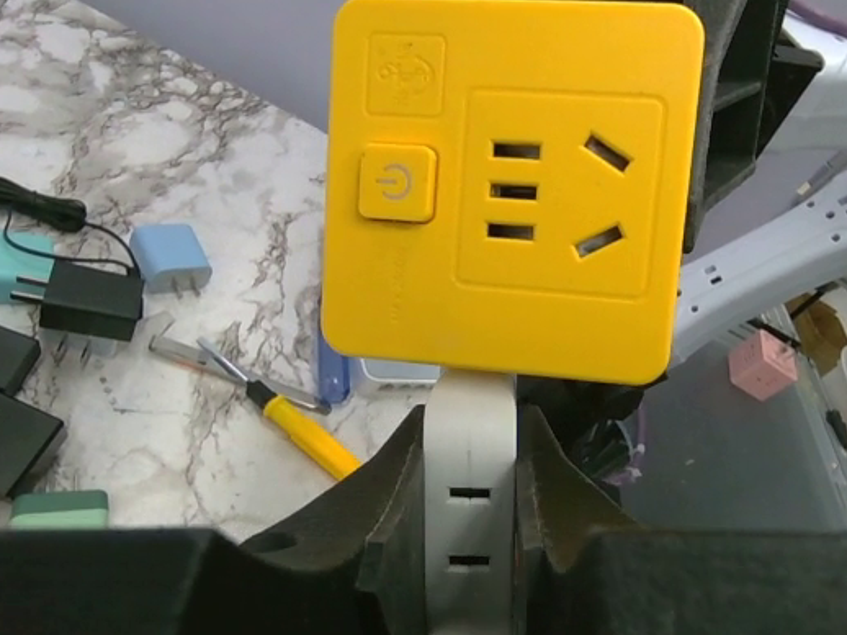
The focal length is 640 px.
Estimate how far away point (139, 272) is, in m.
0.453
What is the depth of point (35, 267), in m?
0.387
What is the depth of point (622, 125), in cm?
9.8
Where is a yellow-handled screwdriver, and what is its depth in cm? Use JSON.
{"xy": [301, 429], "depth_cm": 44.2}
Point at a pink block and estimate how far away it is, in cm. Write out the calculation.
Pixel: (764, 367)
Endpoints: (736, 385), (789, 347)
Size in the image = sqrt((789 - 736)**2 + (385 - 347)**2) = 65 px
True size ~ 9.0 cm
Distance = focal length * true size / size in the image = 640 * 9.0 / 65 = 88.6 cm
